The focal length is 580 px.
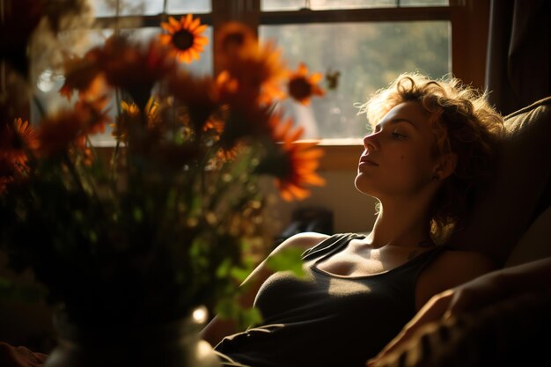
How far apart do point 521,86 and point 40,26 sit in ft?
5.75

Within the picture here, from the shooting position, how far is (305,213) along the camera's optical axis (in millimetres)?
2449

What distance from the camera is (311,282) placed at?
1349mm

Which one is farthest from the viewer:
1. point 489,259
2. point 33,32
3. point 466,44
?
point 466,44

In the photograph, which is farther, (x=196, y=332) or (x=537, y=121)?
(x=537, y=121)

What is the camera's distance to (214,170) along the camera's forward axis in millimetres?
661

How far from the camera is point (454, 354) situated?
0.64 metres

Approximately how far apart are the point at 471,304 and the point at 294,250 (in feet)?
1.11

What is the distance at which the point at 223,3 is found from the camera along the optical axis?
2.54 m

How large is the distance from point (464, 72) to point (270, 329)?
1.59 metres

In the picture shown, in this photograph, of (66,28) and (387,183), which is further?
(387,183)

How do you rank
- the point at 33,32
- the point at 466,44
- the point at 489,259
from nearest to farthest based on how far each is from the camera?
the point at 33,32 < the point at 489,259 < the point at 466,44

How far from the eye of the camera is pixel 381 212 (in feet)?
5.05

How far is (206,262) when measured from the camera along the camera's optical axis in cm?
61

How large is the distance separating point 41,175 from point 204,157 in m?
0.18

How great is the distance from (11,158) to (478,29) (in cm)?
212

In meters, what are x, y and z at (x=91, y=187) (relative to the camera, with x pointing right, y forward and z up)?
(-0.20, 0.64, 0.00)

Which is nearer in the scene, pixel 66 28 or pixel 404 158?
pixel 66 28

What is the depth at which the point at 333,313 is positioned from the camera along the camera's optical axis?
1236mm

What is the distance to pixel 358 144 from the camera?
2494mm

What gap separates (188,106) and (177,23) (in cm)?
16

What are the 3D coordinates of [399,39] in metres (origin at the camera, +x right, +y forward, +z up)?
(0.54, 2.54, 0.63)

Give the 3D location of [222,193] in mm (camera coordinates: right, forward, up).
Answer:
(-57, 621, -10)
